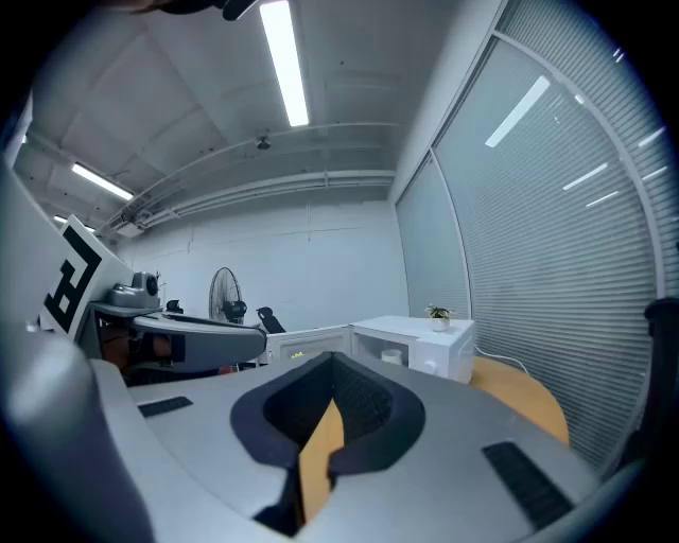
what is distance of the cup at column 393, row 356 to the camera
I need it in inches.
21.6 inches
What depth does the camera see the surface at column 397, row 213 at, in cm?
225.0 centimetres
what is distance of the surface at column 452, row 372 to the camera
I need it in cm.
32.6 centimetres
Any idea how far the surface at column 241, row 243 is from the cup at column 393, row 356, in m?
2.740 metres
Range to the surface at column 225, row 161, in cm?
200.1 centimetres
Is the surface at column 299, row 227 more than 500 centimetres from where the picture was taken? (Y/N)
N
